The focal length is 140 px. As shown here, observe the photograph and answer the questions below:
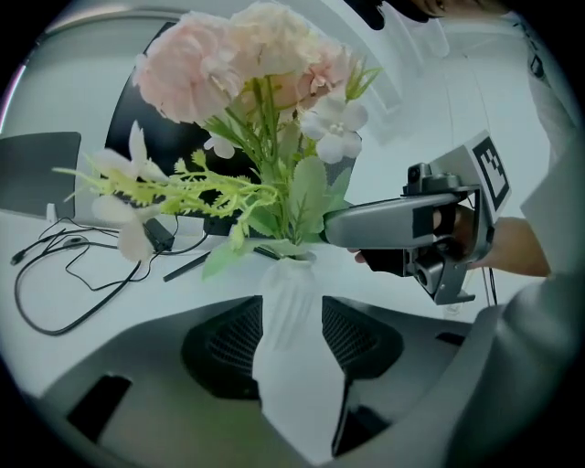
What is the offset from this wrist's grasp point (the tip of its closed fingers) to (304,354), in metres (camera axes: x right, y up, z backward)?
(0.007, -0.109, -0.038)

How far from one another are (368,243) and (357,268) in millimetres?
448

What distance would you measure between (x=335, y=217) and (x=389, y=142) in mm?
1190

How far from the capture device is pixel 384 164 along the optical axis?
848 millimetres

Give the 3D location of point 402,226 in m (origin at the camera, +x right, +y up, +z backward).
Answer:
(0.071, 0.004, -0.076)

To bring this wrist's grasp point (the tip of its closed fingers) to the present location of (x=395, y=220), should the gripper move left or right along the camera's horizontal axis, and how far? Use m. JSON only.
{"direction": "right", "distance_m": 0.058}

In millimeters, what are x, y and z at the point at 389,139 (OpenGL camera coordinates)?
(727, 704, -798)

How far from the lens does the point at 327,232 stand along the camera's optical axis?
10.3 cm

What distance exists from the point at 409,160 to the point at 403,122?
0.339 metres

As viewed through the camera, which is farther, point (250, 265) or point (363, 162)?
point (363, 162)

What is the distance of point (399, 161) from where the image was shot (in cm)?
77.2

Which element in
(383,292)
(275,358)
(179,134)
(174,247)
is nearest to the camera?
(275,358)

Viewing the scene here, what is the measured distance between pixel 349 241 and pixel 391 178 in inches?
41.57

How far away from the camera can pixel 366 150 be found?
2.459 feet

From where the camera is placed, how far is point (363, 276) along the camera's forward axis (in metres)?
0.418

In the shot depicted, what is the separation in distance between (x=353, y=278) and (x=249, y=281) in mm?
302

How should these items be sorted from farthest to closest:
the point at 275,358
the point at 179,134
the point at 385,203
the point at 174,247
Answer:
the point at 174,247 → the point at 179,134 → the point at 275,358 → the point at 385,203

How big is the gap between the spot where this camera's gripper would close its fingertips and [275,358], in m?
0.112

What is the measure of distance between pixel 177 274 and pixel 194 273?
0.031m

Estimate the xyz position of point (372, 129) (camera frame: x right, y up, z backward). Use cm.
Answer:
(53.3, 69.8, -72.7)

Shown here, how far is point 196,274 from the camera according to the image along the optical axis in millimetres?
224

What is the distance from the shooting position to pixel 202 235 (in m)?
0.367

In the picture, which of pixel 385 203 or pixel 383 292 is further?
pixel 383 292

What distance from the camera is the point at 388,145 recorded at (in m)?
0.813

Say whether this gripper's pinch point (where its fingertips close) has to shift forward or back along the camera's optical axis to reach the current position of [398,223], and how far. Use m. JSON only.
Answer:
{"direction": "back", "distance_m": 0.033}

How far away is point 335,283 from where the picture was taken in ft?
1.113
